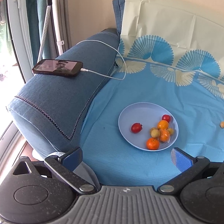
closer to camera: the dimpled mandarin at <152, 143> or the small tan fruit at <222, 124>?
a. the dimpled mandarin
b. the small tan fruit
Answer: a
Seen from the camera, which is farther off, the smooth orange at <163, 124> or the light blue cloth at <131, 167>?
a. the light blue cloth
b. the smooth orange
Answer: b
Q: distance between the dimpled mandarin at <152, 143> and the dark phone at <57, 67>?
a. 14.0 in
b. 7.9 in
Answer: a
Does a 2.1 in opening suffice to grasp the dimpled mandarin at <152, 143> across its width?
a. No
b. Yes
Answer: b
